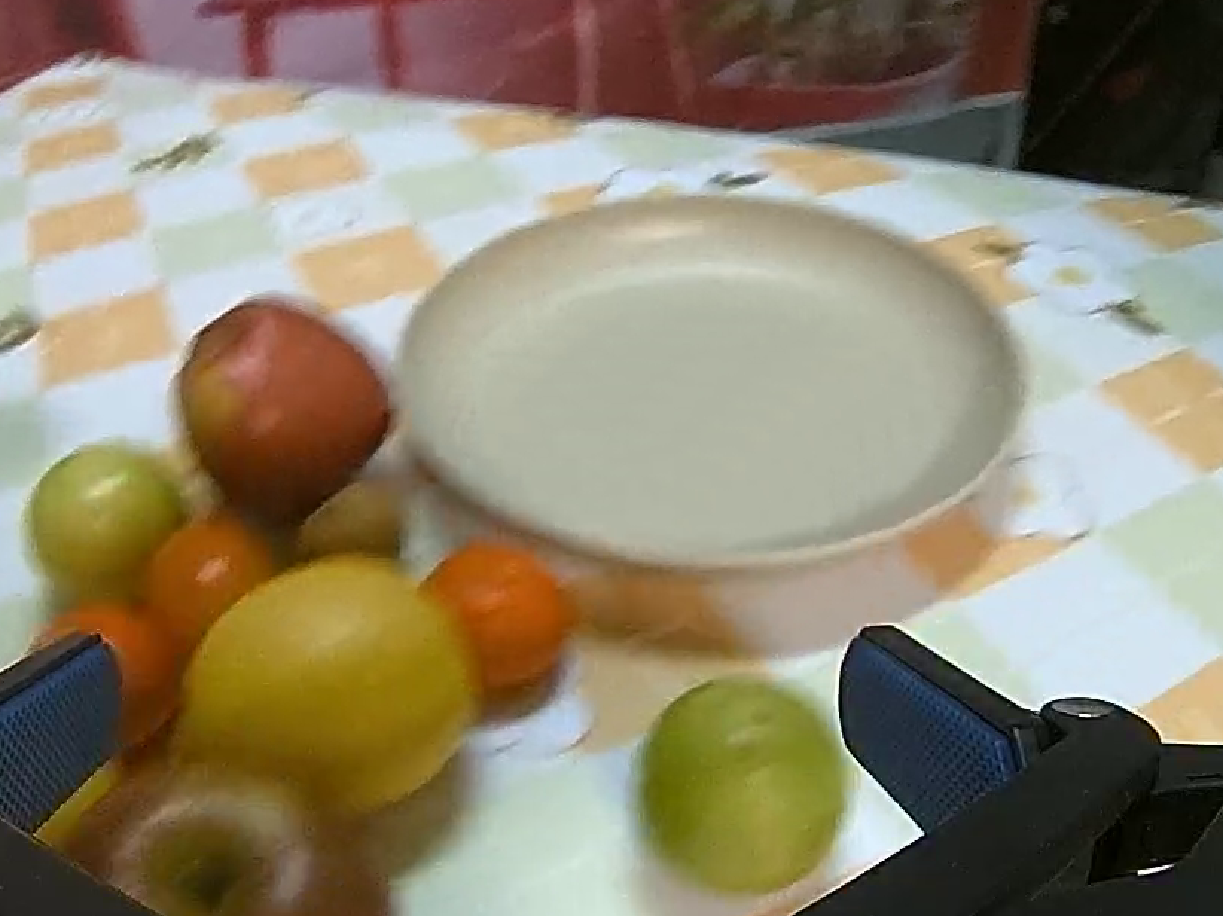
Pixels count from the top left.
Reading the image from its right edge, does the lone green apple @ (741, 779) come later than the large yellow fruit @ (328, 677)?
no
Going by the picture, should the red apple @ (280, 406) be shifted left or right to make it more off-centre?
left
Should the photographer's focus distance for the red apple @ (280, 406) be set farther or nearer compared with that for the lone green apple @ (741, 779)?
farther
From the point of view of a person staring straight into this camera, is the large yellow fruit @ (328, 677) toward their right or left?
right
